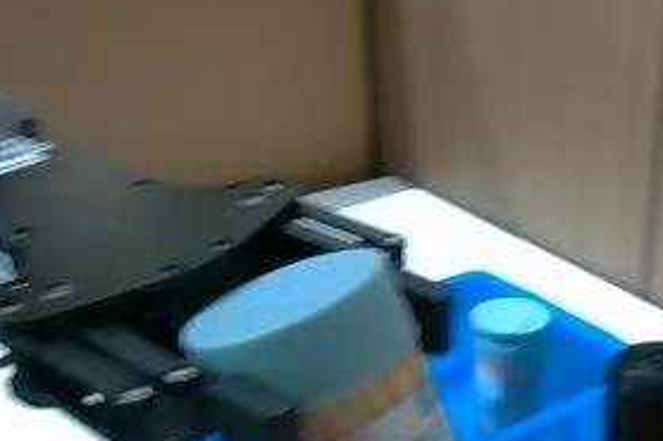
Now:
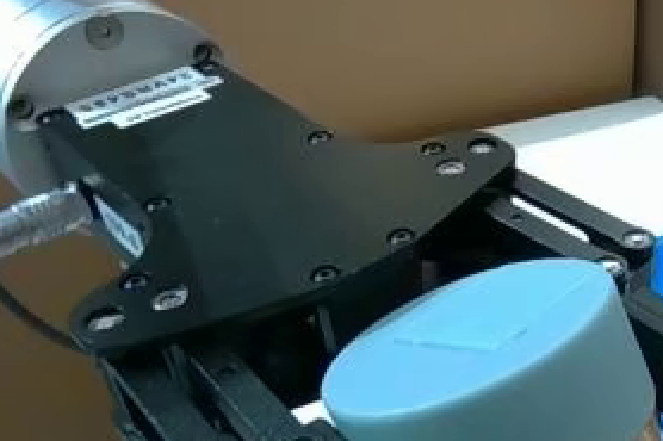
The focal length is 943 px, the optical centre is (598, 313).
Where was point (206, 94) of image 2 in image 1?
[42, 155]
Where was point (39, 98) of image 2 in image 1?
out of view
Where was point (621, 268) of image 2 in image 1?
[385, 255]
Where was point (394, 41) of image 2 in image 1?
[133, 130]
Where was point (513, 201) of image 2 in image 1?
[301, 222]
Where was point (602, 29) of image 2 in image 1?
[337, 115]
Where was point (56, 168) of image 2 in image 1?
out of view
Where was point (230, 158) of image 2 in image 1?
[83, 205]
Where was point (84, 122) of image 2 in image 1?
out of view
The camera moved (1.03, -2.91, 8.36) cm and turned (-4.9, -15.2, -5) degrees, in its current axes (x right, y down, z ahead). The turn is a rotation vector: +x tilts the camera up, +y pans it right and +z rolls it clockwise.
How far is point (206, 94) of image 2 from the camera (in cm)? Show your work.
Same point in image 1: (42, 155)
Lens distortion: small
Corrected for the turn = (42, 155) rotated by (4.9, 15.2, 5) degrees = (350, 58)
Disparity in x = 350 - 206 = 144 px
Pixels from centre = 350 - 598 = -248 px
Depth = (focal length * move right - pixels from centre * move ahead) / disparity = (943 * 1.03 - (-248) * 8.36) / 144 = (971.29 - (-2073.28)) / 144 = 3044.57 / 144 = 21.1 cm
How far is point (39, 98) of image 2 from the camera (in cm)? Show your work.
Same point in image 1: out of view, so can't triangulate
Estimated depth ≈ 20.2 cm
